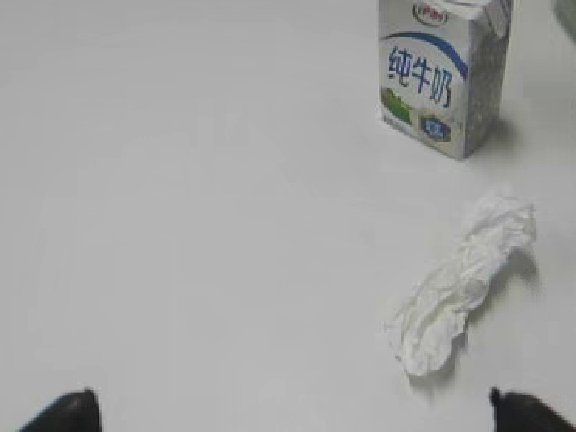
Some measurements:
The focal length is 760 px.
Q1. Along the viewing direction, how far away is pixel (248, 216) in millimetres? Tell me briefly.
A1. It's roughly 449 millimetres from the lens.

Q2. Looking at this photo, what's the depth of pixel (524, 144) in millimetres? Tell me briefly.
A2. Around 453 millimetres.

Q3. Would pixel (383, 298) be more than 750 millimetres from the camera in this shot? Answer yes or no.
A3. no

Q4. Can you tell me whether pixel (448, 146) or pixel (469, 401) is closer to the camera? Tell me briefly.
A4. Pixel (469, 401) is closer to the camera.

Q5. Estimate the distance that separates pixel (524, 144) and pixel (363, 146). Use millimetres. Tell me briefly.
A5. Roughly 94 millimetres.

